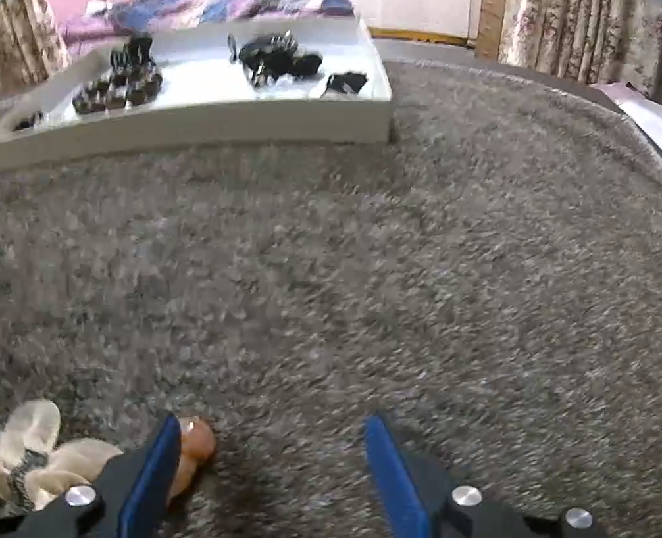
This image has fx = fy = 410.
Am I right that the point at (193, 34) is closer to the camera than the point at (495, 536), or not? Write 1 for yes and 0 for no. 0
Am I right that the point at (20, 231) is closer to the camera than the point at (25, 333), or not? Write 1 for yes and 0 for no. 0
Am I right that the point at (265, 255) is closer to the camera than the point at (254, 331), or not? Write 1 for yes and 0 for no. 0
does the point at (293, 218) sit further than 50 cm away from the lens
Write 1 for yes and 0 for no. 0
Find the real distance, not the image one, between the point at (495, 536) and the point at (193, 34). 50.7 cm
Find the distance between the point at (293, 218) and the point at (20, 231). 17.8 cm
